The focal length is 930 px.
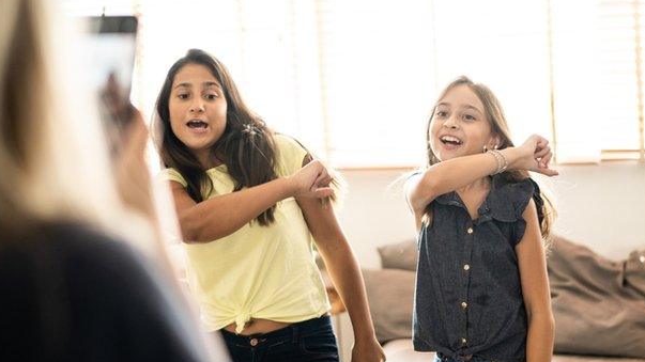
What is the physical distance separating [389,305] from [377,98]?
857mm

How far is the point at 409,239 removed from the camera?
380cm

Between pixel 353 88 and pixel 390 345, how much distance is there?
1.06 m

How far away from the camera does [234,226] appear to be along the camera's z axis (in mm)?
2048

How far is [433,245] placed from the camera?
7.17ft

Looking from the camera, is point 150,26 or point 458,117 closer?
point 458,117

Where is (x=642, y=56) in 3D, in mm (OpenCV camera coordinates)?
(1248, -488, 3589)

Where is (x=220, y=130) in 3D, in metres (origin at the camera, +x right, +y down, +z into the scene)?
(-0.24, -0.12, 2.22)

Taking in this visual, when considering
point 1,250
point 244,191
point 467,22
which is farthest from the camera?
point 467,22

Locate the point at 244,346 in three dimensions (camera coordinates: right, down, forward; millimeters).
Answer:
(-173, 366, 2058)

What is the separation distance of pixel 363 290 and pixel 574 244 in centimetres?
154

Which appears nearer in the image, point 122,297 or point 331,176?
point 122,297

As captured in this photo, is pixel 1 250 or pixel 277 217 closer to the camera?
pixel 1 250

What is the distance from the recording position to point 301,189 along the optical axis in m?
2.08

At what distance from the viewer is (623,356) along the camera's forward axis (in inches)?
131

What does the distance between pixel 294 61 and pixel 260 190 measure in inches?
72.1

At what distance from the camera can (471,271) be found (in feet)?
6.85

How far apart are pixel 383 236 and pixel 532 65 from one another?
936 mm

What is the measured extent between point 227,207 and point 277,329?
0.29 m

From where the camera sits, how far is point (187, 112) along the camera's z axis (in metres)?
2.20

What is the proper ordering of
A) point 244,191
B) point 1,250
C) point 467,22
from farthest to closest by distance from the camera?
point 467,22 → point 244,191 → point 1,250

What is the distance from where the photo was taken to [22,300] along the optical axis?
46cm

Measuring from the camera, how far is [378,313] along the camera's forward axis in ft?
11.7
